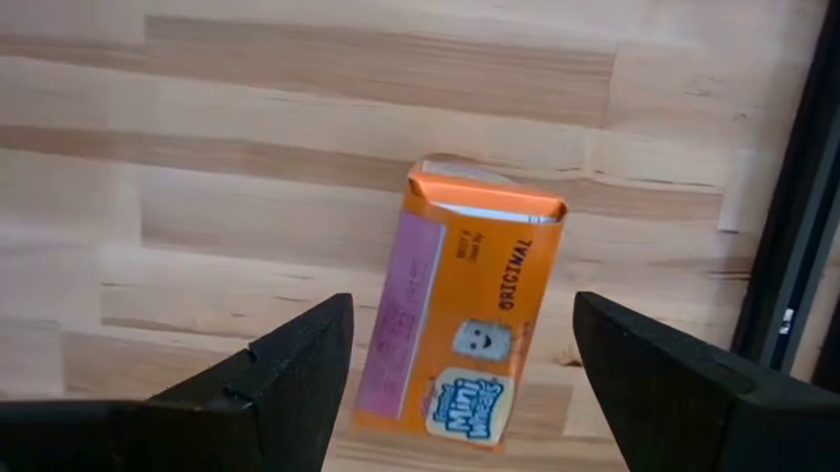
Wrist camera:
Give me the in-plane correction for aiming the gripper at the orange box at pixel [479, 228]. right by 0 centimeters and up by 2 centimeters
